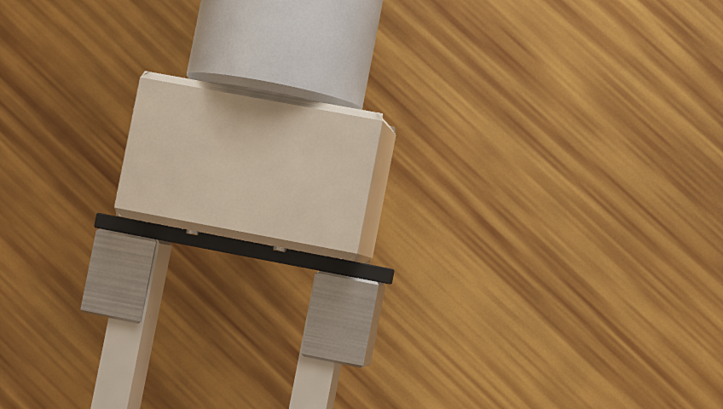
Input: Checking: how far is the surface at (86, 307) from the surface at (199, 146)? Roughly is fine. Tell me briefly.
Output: Approximately 77 millimeters.
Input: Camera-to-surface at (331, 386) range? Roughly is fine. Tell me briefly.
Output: Looks like 642 millimeters.
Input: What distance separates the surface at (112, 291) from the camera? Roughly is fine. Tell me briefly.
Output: 650 millimeters from the camera.
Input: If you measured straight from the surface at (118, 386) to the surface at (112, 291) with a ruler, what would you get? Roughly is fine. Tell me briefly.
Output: Just about 36 millimeters.
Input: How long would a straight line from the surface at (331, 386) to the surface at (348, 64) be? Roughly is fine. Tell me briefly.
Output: Just about 122 millimeters.
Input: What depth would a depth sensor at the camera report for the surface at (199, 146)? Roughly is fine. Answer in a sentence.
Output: The camera is 637 millimeters from the surface at (199, 146).
